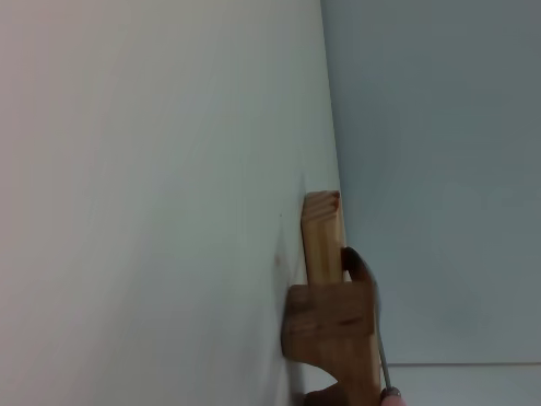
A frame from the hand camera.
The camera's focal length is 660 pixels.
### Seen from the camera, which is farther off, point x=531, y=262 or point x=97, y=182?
point x=531, y=262

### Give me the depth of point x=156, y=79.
114 millimeters

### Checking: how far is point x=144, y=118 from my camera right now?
106 millimeters

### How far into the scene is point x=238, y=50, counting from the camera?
181 millimeters

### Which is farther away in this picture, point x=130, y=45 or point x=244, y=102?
point x=244, y=102

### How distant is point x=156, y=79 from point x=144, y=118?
11 millimeters

